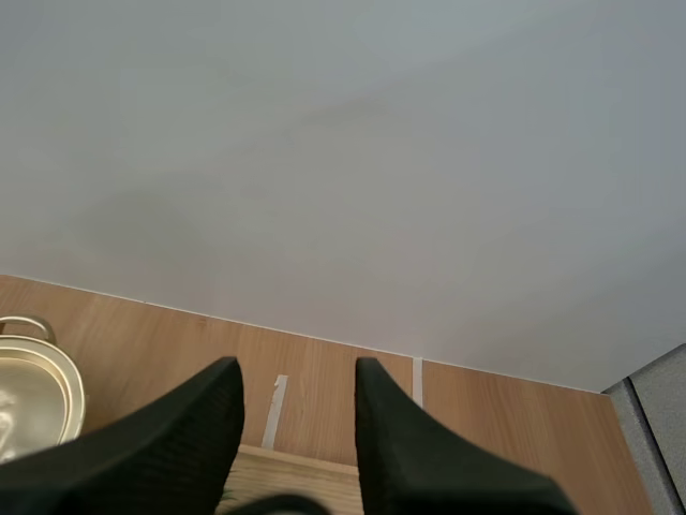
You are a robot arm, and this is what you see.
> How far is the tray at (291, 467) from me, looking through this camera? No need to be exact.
Approximately 409 mm.
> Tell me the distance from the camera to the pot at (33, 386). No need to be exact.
Depth: 354 mm.
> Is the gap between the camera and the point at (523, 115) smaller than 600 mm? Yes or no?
yes
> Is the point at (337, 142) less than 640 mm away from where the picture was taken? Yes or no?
yes
